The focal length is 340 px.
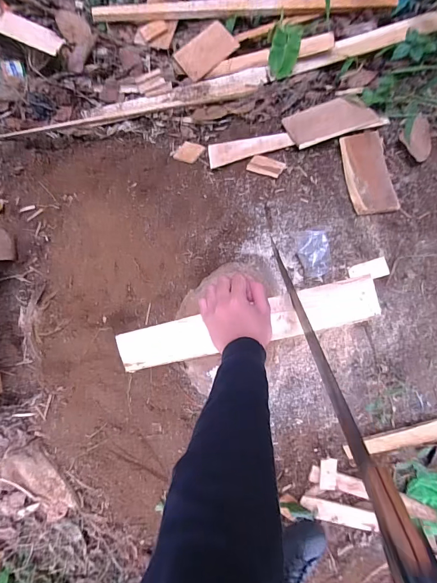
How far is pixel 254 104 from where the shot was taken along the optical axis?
83.9 cm

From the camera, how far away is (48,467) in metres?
0.810

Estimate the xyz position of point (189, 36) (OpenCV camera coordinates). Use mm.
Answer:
(-82, -709, 945)

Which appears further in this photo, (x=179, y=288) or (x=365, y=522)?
(x=365, y=522)

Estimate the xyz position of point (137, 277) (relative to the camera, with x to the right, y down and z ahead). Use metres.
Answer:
(-0.176, -0.031, 0.742)

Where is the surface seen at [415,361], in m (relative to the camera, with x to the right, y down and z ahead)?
(0.390, 0.138, 0.672)

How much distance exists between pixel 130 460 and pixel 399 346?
65.8 centimetres

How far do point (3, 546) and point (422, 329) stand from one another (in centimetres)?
112.6

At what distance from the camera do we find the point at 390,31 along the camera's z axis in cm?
85.8

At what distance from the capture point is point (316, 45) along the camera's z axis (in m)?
0.845

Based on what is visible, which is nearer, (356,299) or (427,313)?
(356,299)

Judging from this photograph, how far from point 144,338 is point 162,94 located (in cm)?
70.6

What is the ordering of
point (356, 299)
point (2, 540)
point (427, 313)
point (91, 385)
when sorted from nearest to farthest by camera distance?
point (356, 299), point (427, 313), point (91, 385), point (2, 540)

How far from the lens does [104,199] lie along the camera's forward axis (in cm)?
74.7

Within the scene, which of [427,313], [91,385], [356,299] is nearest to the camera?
[356,299]

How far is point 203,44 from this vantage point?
0.923m

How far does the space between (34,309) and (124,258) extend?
0.229 metres

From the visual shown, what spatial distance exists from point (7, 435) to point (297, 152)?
37.16 inches

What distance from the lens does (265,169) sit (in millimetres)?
721

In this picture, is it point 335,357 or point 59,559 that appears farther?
point 59,559

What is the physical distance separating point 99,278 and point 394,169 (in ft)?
2.194

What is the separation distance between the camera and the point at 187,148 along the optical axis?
2.661ft

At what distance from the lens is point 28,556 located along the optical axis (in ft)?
2.847
